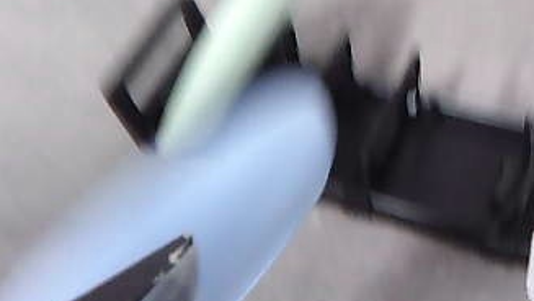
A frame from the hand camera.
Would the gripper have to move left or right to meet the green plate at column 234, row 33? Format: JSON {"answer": "left"}
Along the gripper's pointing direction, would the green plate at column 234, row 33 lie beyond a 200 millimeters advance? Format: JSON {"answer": true}
